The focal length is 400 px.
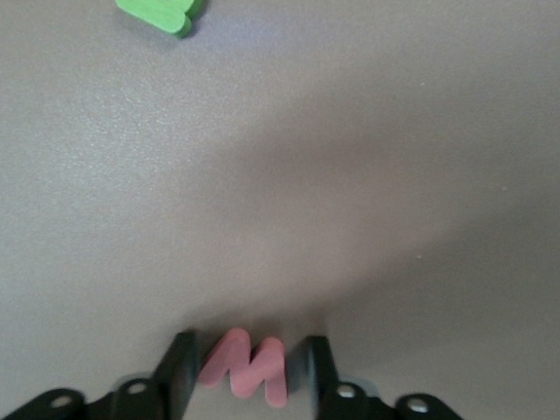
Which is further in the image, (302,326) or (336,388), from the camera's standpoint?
(302,326)

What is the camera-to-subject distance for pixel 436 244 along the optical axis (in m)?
0.145

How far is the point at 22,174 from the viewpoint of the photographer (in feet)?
0.488

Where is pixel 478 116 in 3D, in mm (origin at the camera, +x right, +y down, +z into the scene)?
(68, -32, 137)

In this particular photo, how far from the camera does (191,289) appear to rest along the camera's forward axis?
153 millimetres

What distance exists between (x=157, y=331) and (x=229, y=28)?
11.7 cm

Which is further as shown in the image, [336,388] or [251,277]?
[251,277]

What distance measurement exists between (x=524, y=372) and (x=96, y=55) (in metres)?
0.199

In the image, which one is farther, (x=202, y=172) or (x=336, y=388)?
(x=202, y=172)

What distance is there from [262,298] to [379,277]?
0.045m

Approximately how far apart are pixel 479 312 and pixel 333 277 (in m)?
0.057

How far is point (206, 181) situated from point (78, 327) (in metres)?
0.081

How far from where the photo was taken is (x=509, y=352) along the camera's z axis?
0.498 ft

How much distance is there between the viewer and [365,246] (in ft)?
0.482

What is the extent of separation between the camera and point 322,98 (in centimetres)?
13.8

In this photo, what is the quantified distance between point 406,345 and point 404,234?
0.044 metres

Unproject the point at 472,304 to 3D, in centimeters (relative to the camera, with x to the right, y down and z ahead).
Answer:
(7.2, 3.6, 14.9)

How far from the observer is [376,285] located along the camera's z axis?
5.88 inches

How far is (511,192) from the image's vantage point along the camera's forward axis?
0.461ft

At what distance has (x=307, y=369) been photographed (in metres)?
0.157

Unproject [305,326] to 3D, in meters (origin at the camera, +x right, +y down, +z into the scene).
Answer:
(0.010, 0.045, 0.154)
